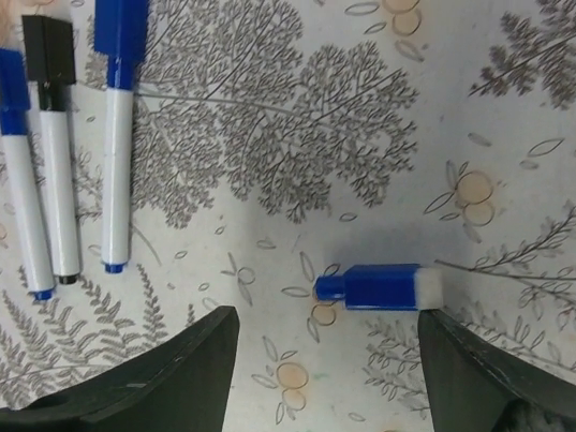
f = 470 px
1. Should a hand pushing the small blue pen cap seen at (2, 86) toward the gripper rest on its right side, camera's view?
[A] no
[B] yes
[A] no
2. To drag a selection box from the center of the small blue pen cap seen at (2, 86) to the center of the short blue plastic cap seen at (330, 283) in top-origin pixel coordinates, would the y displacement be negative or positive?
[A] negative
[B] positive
[B] positive
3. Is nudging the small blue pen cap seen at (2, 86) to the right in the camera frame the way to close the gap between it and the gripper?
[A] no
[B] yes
[B] yes
